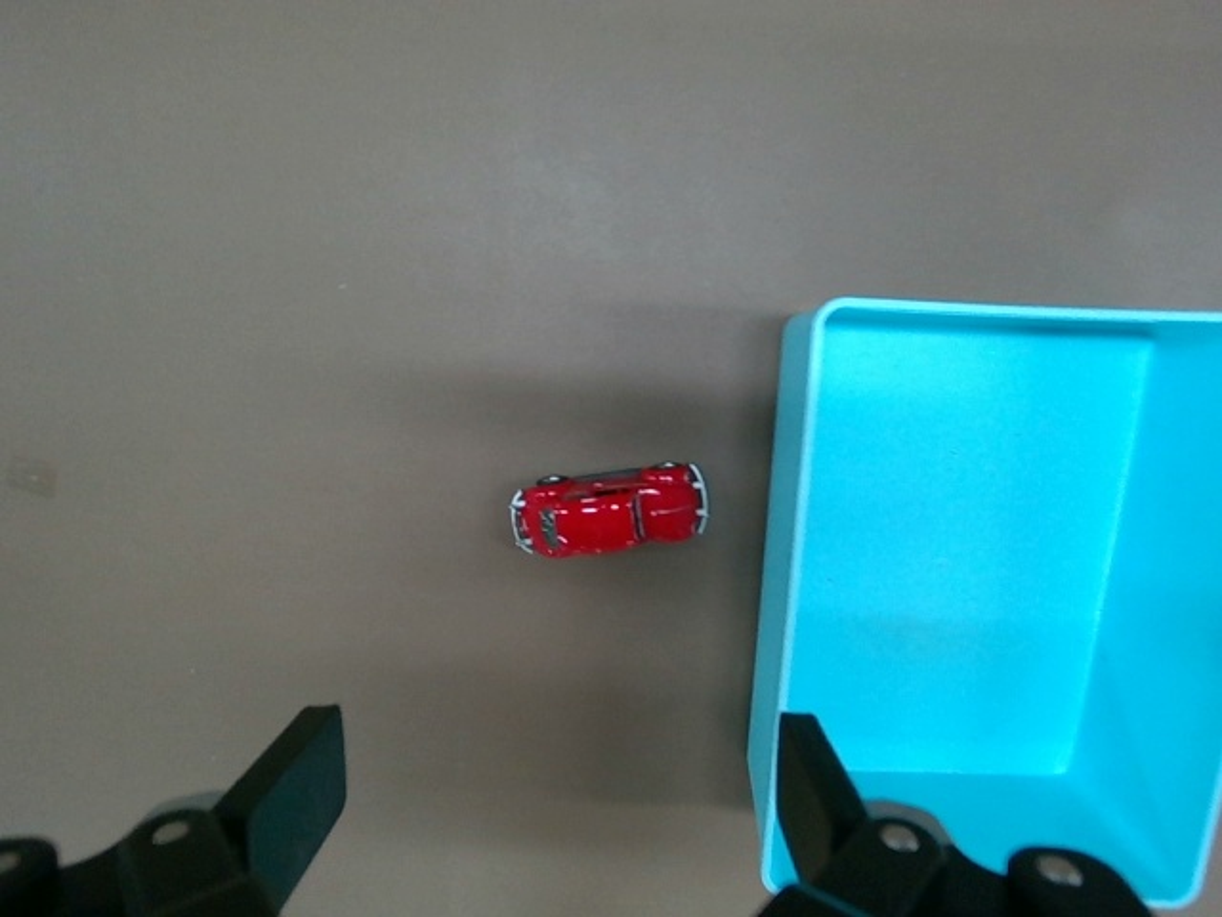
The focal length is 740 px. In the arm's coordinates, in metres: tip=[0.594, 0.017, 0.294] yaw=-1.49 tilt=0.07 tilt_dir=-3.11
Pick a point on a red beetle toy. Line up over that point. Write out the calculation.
Red beetle toy: at (613, 511)
Going straight down, the gripper lands at: (594, 476)
Offset right in the picture ≈ 0.011 m
Offset up in the picture ≈ -0.016 m
Picture right, in the arm's axes = (cos(yaw), sin(yaw)) = (cos(-1.49), sin(-1.49)) = (0.081, -0.997)
Picture up, in the arm's axes = (-sin(yaw), cos(yaw)) = (0.997, 0.081)
Move = offset right × picture right + offset up × picture up = 0.011 × (0.081, -0.997) + (-0.016) × (0.997, 0.081) = (-0.015, -0.012) m
Goal = tip + move = (0.594, 0.017) + (-0.015, -0.012) = (0.579, 0.005) m
Distance to move = √((-0.015)² + (-0.012)²) = 0.019 m
Lined up before the move (within 0.02 m)? 0.019 < 0.02, so yes
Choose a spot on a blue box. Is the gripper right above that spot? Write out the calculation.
Blue box: at (990, 606)
Going straight down, the gripper lands at: (594, 476)
Offset right in the picture ≈ 0.250 m
Offset up in the picture ≈ -0.088 m
Picture right, in the arm's axes = (cos(yaw), sin(yaw)) = (cos(-1.49), sin(-1.49)) = (0.081, -0.997)
Picture up, in the arm's axes = (-sin(yaw), cos(yaw)) = (0.997, 0.081)
Move = offset right × picture right + offset up × picture up = 0.250 × (0.081, -0.997) + (-0.088) × (0.997, 0.081) = (-0.067, -0.256) m
Goal = tip + move = (0.594, 0.017) + (-0.067, -0.256) = (0.527, -0.239) m
Distance to move = √((-0.067)² + (-0.256)²) = 0.265 m
Lined up (within 0.02 m)? 0.265 ≥ 0.02, so no
